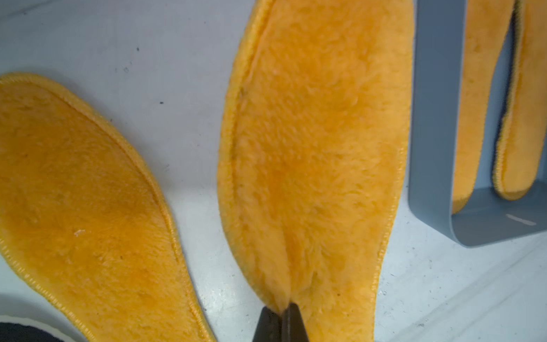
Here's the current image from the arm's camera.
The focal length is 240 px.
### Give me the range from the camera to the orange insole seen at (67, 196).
About 123mm.

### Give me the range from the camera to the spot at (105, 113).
About 128mm.

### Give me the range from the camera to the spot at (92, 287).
About 129mm.

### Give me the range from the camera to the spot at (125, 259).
About 133mm.

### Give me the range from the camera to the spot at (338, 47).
About 123mm.

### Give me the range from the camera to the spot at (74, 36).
About 121mm.

